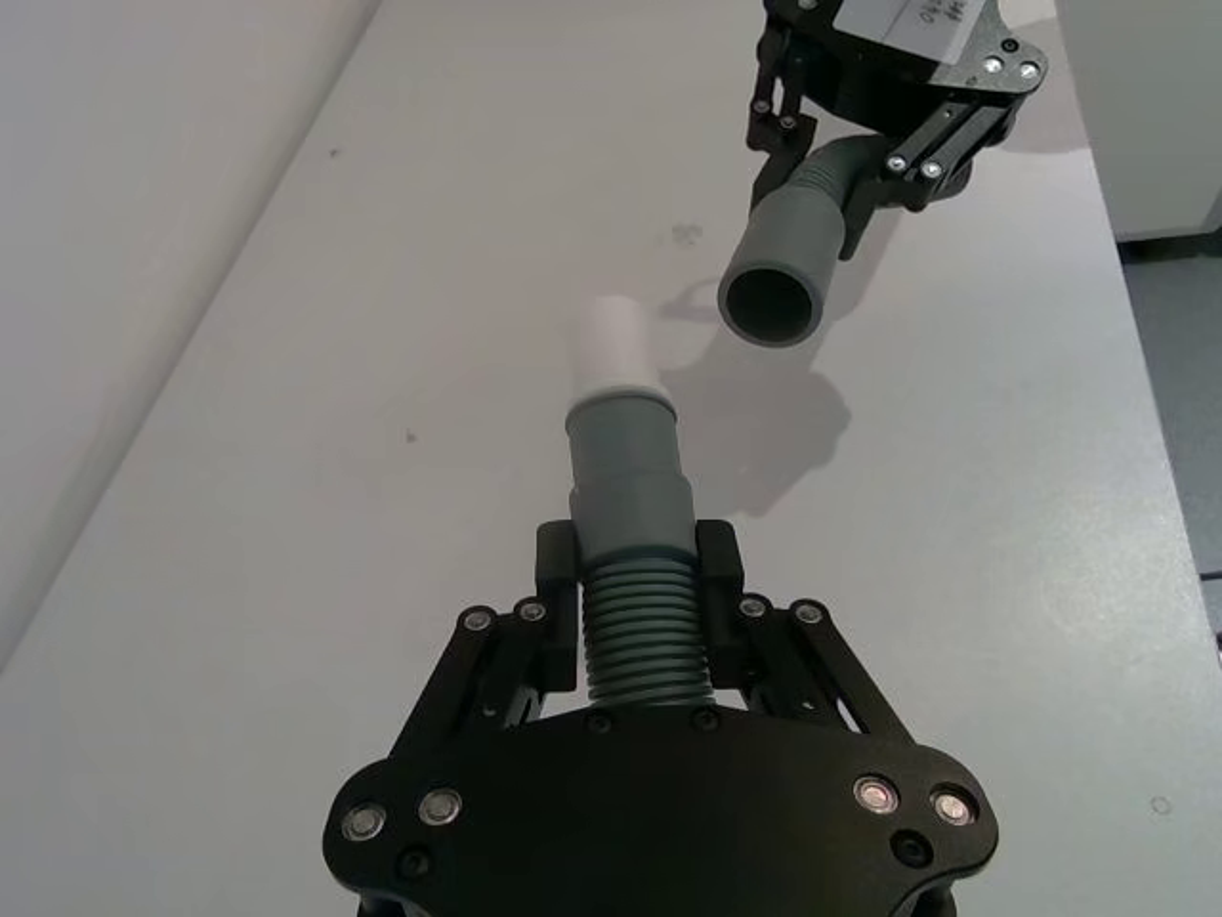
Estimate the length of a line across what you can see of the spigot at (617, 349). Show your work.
Actual size ≈ 1.7 cm
Edges: (574, 352), (648, 347)
Size in the image = sqrt((648 - 574)^2 + (352 - 347)^2) = 74 px
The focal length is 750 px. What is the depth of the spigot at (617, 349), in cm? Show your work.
Depth = focal length * actual size / size in the image = 750 * 1.7 / 74 = 17.2 cm
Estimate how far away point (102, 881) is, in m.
0.238
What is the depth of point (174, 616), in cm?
29.6
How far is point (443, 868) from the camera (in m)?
0.089
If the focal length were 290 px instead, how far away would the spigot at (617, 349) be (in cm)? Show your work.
Depth = focal length * actual size / size in the image = 290 * 1.7 / 74 = 6.7 cm
